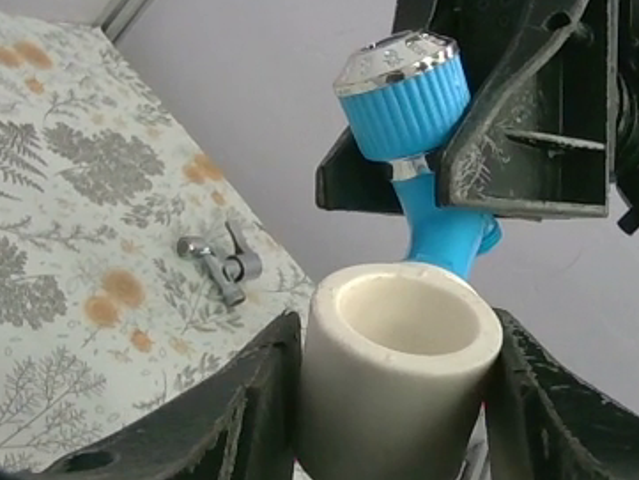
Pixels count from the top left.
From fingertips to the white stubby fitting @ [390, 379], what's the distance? about 0.040 m
